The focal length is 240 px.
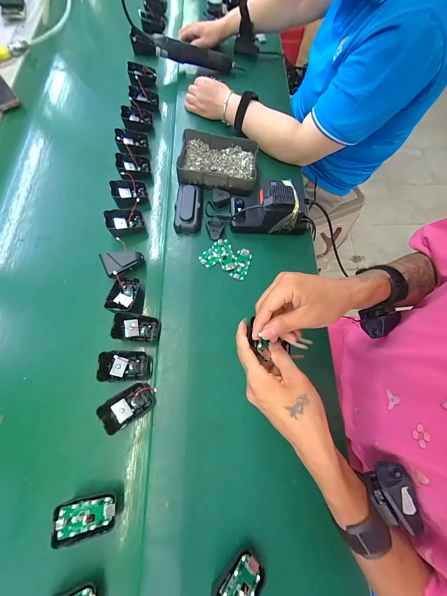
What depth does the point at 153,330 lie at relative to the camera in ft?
1.33

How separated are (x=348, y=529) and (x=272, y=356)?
0.18m

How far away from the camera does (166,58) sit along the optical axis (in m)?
0.61

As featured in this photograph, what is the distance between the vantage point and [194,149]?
520mm

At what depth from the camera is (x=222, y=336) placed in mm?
439

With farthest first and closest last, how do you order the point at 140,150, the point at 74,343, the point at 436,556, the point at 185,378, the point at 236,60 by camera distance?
the point at 236,60, the point at 140,150, the point at 74,343, the point at 185,378, the point at 436,556

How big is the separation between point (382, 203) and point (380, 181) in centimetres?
13.5

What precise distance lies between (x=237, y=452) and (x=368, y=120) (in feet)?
2.09

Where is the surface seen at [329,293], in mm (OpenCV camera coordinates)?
(121, -5, 274)

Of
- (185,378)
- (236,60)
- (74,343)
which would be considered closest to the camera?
(185,378)

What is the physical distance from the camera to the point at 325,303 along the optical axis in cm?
27.2

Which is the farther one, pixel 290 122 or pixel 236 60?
pixel 236 60

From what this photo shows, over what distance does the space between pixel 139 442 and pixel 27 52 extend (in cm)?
98.8

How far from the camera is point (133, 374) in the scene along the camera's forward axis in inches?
14.71

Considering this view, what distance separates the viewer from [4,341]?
1.331 feet

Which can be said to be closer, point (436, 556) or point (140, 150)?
point (436, 556)

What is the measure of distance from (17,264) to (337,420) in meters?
0.67

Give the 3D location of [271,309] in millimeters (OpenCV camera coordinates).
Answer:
(56, 13, 278)

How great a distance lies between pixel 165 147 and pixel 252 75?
0.37m

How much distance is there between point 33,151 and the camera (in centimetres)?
52.9

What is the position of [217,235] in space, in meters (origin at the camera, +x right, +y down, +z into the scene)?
(-0.011, -0.122, 0.465)

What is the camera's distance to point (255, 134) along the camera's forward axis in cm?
53.7

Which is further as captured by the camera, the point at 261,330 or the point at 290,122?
the point at 290,122
